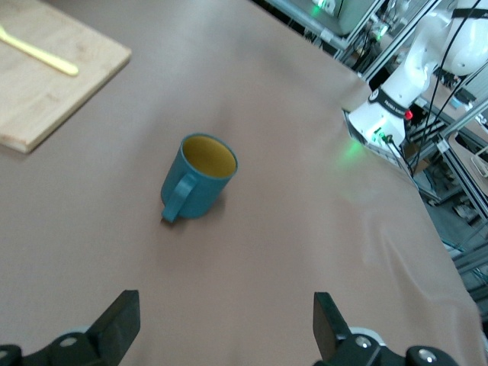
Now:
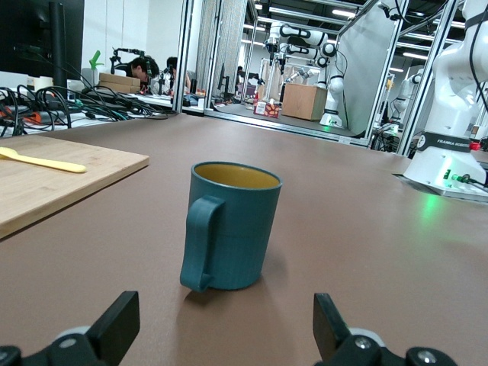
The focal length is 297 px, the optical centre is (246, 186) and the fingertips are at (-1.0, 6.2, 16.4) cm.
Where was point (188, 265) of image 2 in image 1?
[168, 210]
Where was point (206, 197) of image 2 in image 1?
[186, 177]
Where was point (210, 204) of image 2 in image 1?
[187, 187]
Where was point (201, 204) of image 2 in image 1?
[182, 187]
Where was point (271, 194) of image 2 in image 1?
[227, 179]
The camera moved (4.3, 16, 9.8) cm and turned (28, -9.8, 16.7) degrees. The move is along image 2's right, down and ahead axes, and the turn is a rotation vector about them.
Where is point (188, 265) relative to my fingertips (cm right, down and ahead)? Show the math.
In image 1: (168, 210)
Lens distortion: small
Corrected for the turn = (168, 210) rotated by (-28, 9.8, -16.7) degrees = (246, 390)
Parallax in y = 390 - 265 = 125 px
Pixels from centre = 390 - 186 = 204 px
Depth = (focal length × move down - pixels from centre × move ahead) / parallax = (297 × 16 - 204 × 9.8) / 125 = (4752 - 1999.2) / 125 = 2752.8 / 125 = 22.0 cm
Right of the camera = (x - centre x) × depth / focal length = (188 - 246) × 22.0 / 297 = -4.3 cm
Down from the camera = (y - centre y) × depth / focal length = (265 - 186) × 22.0 / 297 = 5.9 cm
Offset = (right, down, depth) - fingertips = (-4.3, 5.9, 22.0) - (-1.0, 6.2, 16.4) = (-3.3, -0.3, 5.6) cm
Would the fingertips close on that exact spot? no
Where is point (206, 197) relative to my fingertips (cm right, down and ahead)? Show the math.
In image 1: (186, 177)
Lens distortion: small
Corrected for the turn = (186, 177) rotated by (-28, 9.8, -16.7) degrees = (257, 342)
Parallax in y = 342 - 197 = 145 px
Pixels from centre = 342 - 186 = 156 px
Depth = (focal length × move down - pixels from centre × move ahead) / parallax = (297 × 16 - 156 × 9.8) / 145 = (4752 - 1528.8) / 145 = 3223.2 / 145 = 22.2 cm
Right of the camera = (x - centre x) × depth / focal length = (206 - 246) × 22.2 / 297 = -3.0 cm
Down from the camera = (y - centre y) × depth / focal length = (197 - 186) × 22.2 / 297 = 0.8 cm
Offset = (right, down, depth) - fingertips = (-3.0, 0.8, 22.2) - (-1.0, 6.2, 16.4) = (-2.0, -5.4, 5.8) cm
Would the fingertips close on that exact spot? no
